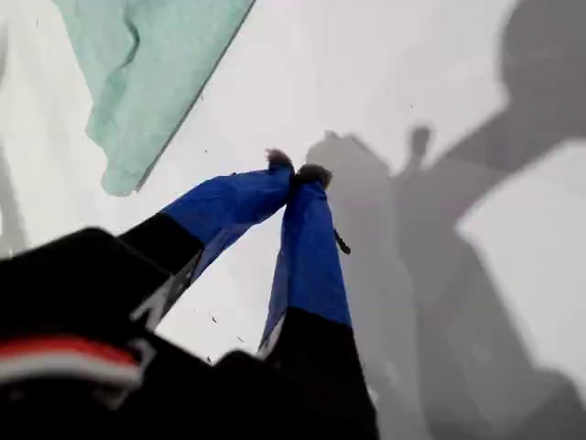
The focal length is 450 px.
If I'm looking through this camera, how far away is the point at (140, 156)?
0.272 m
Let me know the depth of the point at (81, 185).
0.347 m
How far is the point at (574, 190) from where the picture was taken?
0.149 m
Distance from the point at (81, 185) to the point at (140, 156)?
0.103 m
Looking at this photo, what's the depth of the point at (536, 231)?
0.159 m
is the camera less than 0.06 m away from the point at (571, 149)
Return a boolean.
false
